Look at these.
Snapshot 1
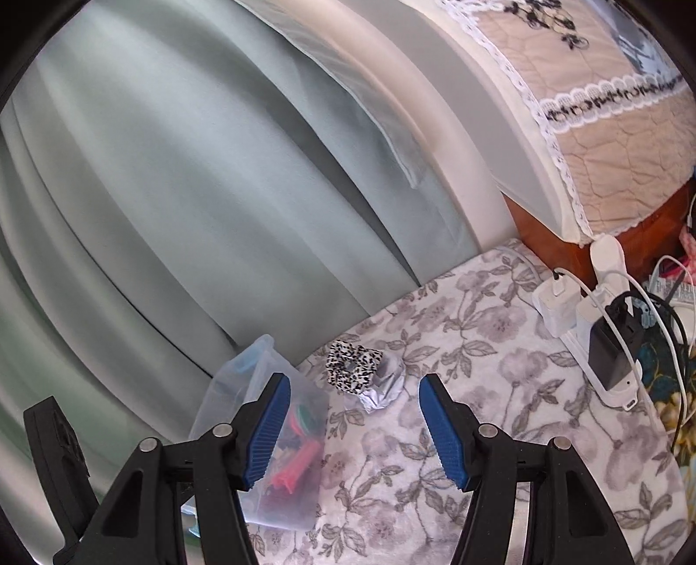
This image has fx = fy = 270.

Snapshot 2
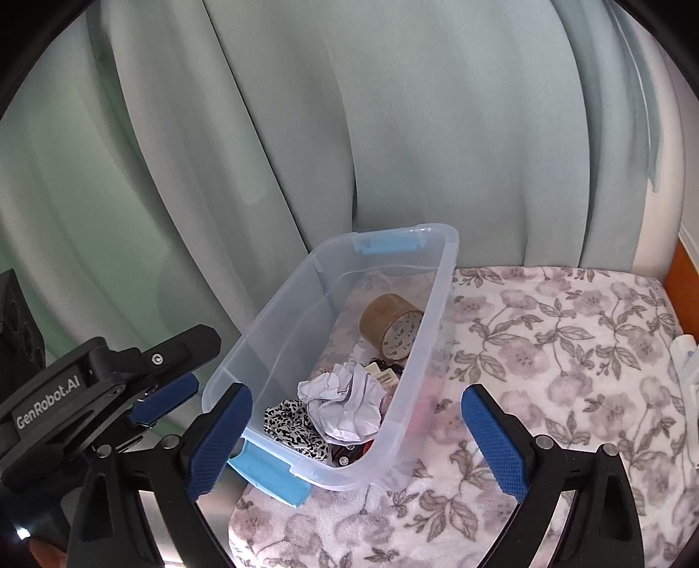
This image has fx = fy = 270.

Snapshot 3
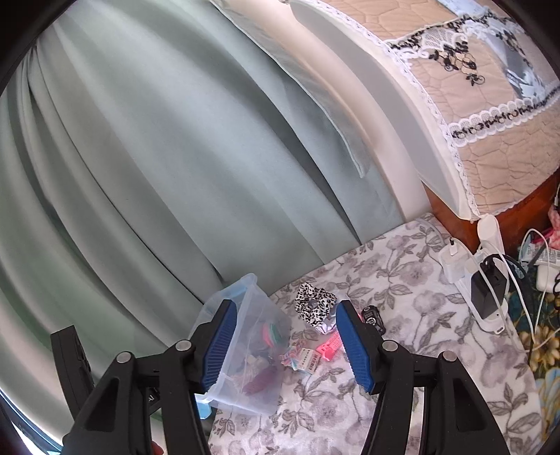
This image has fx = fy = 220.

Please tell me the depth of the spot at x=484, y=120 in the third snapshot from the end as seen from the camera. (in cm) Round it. 22 centimetres
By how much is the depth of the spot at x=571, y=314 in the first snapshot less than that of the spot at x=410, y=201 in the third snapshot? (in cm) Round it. 24 centimetres
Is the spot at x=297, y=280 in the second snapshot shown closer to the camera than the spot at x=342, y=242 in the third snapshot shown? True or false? true
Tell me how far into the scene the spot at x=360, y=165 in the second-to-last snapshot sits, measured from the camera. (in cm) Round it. 36 centimetres
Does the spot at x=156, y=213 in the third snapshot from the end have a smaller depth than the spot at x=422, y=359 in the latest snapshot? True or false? false
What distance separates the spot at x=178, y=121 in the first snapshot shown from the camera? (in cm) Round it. 29 centimetres
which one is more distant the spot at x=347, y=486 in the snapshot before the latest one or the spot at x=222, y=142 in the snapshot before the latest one the spot at x=222, y=142 in the snapshot before the latest one
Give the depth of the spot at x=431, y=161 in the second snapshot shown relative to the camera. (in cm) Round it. 31 centimetres
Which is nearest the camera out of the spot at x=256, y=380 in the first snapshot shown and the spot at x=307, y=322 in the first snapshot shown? the spot at x=256, y=380 in the first snapshot shown
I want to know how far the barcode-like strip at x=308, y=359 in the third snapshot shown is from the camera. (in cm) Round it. 35 centimetres
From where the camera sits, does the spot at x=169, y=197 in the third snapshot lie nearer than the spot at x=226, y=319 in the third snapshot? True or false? false
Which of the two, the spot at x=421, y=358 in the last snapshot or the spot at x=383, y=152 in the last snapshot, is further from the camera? the spot at x=383, y=152 in the last snapshot
